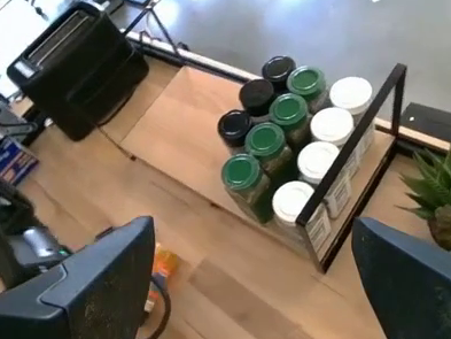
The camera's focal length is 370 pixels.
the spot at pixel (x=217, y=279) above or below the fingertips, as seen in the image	Below
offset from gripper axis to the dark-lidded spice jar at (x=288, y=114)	Right: 6.7 cm and down: 3.5 cm
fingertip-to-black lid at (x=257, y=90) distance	36.8 cm
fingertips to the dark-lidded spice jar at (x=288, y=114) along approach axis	32.7 cm
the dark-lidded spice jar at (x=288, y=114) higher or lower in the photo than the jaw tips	Higher
